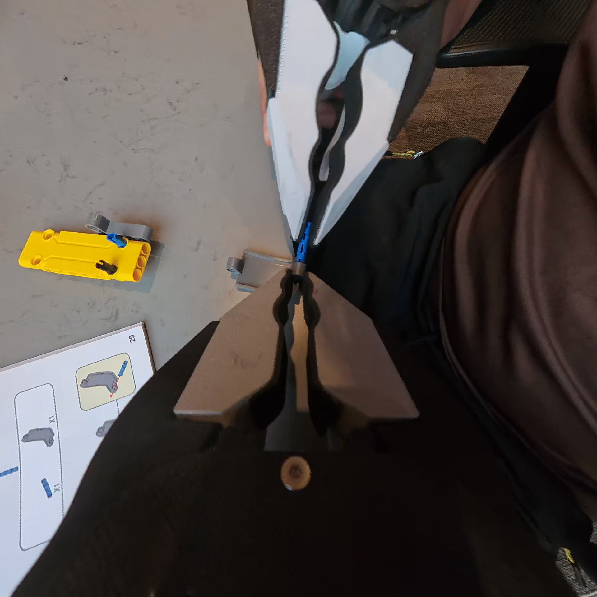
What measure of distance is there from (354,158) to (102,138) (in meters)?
0.177

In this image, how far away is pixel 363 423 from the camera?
0.063 metres

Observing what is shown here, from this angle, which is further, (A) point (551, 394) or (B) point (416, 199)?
(B) point (416, 199)

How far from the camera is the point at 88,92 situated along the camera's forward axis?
0.184 m

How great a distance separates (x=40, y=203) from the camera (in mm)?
161

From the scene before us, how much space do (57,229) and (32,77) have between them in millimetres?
130

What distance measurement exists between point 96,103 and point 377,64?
0.647 ft

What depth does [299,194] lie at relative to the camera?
12.4cm

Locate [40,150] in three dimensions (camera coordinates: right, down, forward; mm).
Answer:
(-175, -101, 170)

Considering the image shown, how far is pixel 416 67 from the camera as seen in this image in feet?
0.403

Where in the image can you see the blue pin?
(303, 242)

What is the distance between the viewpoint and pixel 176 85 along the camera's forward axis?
0.189m

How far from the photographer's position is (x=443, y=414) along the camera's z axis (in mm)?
64

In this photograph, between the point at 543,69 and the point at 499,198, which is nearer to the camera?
the point at 499,198

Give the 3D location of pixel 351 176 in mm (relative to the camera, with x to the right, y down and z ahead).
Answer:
(26, -61, 126)

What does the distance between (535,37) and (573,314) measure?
0.250 meters

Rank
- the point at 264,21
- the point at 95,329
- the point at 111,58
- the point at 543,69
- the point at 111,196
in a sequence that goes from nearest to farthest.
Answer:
the point at 264,21
the point at 95,329
the point at 111,196
the point at 111,58
the point at 543,69

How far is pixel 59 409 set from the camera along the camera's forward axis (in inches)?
5.15

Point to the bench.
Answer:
(129, 129)
